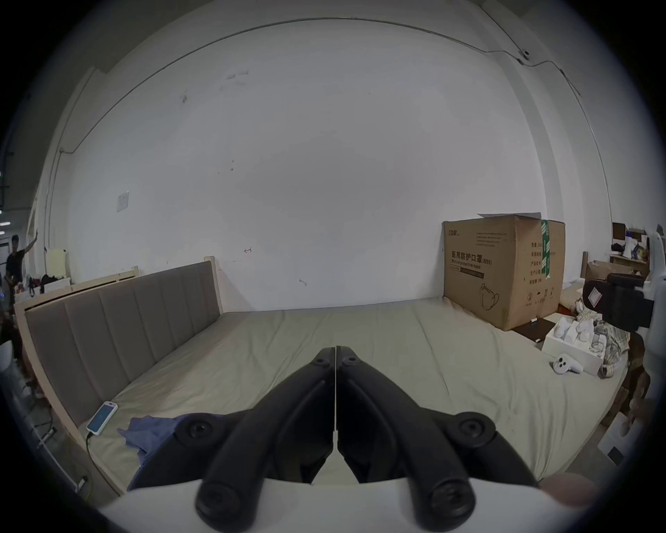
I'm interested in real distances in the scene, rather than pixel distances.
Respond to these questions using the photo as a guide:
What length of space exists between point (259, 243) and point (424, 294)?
110.3cm

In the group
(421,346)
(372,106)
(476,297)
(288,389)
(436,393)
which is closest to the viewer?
(288,389)

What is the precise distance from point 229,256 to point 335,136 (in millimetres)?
1017

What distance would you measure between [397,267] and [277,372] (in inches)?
35.80

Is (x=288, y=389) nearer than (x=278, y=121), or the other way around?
(x=288, y=389)

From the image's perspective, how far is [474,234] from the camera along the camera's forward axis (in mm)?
846

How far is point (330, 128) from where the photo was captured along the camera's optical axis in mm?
1048

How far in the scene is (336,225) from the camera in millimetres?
1137

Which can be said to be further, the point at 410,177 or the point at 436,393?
the point at 410,177

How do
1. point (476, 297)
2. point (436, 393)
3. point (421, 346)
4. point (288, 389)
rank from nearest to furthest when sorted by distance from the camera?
1. point (288, 389)
2. point (436, 393)
3. point (421, 346)
4. point (476, 297)

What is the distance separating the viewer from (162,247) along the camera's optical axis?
3.677 feet

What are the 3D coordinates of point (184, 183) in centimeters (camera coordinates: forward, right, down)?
(106.7, -106.8, -60.0)

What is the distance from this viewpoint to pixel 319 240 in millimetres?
1148

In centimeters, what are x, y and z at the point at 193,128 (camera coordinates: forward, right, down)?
(100.5, -107.1, -106.0)

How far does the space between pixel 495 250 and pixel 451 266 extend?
1.343ft

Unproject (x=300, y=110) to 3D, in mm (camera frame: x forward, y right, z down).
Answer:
(1023, -217, -1039)

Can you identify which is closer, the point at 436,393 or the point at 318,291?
the point at 436,393

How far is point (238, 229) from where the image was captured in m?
1.128

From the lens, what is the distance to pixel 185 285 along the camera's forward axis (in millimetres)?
821

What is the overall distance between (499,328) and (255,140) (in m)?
1.708

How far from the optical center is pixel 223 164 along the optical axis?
1063mm

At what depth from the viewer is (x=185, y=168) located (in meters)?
1.051

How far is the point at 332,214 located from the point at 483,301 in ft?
3.126
